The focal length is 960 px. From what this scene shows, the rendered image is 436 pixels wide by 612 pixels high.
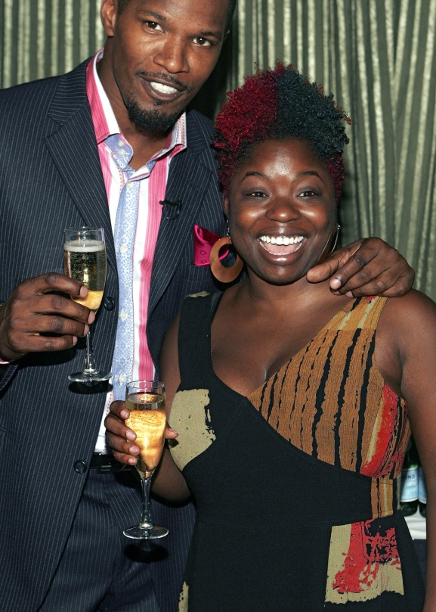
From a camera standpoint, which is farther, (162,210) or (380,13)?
(380,13)

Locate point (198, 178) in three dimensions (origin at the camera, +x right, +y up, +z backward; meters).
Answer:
(-0.05, 0.32, -2.40)

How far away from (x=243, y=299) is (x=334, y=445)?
1.50 feet

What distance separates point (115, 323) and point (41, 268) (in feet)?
0.67

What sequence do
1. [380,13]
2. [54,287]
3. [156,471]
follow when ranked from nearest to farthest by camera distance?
[54,287]
[156,471]
[380,13]

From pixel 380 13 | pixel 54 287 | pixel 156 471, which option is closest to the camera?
pixel 54 287

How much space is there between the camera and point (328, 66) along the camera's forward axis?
3.90m

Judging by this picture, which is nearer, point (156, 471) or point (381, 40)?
point (156, 471)

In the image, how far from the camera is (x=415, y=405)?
1.89 meters

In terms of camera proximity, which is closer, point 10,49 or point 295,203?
point 295,203

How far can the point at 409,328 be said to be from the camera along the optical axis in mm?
1892

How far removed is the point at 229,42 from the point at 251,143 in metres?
1.98

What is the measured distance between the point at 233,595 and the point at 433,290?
2.31 m

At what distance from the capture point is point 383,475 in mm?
1932

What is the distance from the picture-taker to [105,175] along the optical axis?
2292mm

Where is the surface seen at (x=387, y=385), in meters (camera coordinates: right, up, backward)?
(0.33, -0.16, -1.90)

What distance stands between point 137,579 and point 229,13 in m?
1.40

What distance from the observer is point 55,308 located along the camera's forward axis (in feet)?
6.11

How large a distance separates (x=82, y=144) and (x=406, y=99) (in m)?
2.01

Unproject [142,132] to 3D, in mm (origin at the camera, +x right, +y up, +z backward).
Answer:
(-181, 417, -2313)

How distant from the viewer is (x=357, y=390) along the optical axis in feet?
6.26

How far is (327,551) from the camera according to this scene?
1.89 metres

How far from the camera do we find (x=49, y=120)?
2.24m
